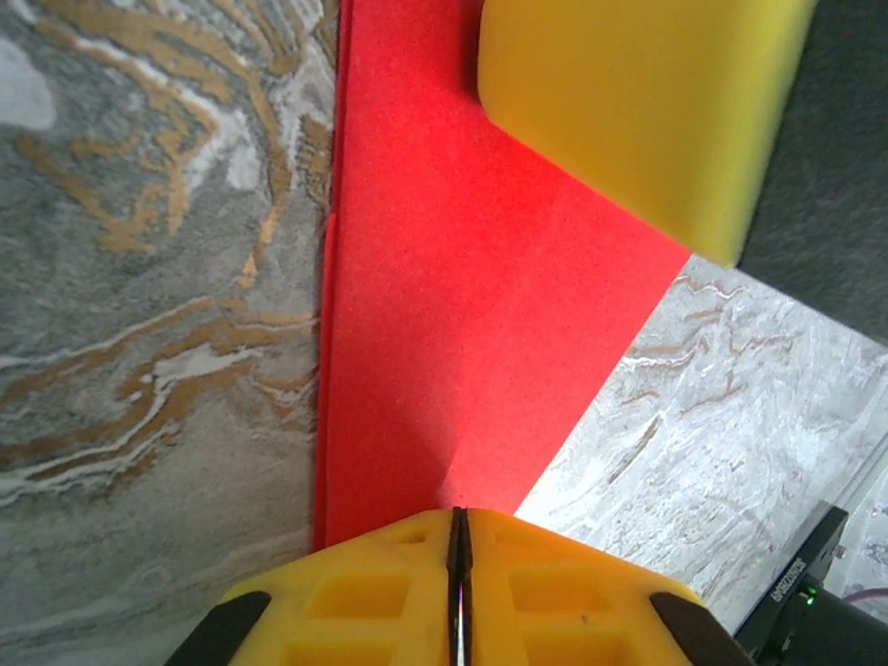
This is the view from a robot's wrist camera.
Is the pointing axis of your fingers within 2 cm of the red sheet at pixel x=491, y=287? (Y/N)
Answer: N.
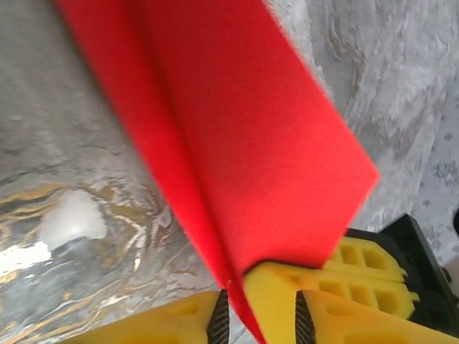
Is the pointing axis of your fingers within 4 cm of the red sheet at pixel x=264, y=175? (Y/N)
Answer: Y.
